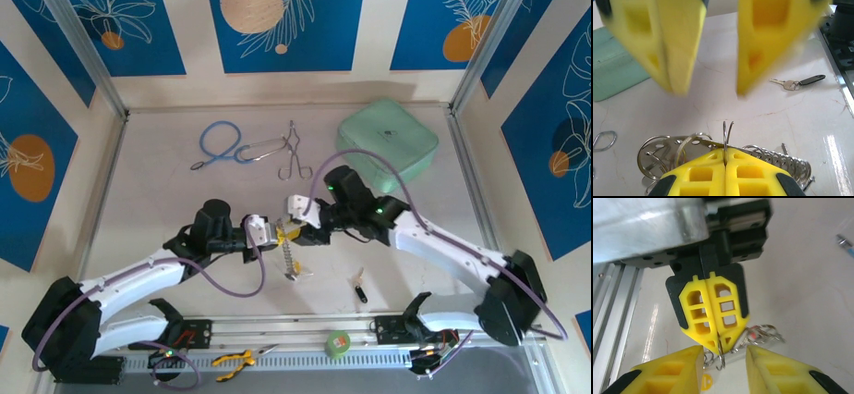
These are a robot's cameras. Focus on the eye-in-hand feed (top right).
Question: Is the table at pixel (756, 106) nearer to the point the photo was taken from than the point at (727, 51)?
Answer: yes

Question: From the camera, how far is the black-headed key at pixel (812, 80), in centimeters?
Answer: around 28.8cm

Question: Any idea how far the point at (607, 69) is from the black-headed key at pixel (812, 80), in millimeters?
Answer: around 428mm

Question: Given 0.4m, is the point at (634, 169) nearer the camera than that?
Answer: yes

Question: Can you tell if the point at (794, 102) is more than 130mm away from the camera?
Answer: yes

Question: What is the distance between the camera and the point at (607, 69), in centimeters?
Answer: around 35.6cm

